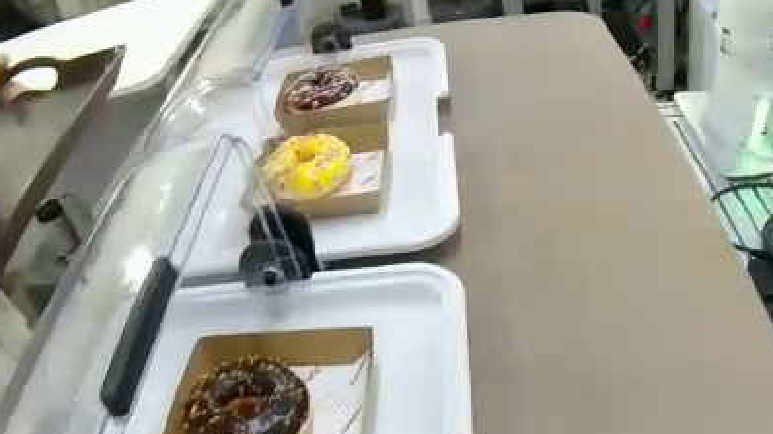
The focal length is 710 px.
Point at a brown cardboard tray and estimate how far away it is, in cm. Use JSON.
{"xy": [331, 359], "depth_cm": 53.3}
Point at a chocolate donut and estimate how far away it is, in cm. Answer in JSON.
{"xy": [246, 409], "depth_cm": 48.9}
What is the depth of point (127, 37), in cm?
129.9
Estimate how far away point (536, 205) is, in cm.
65.0
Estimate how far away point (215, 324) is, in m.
0.59
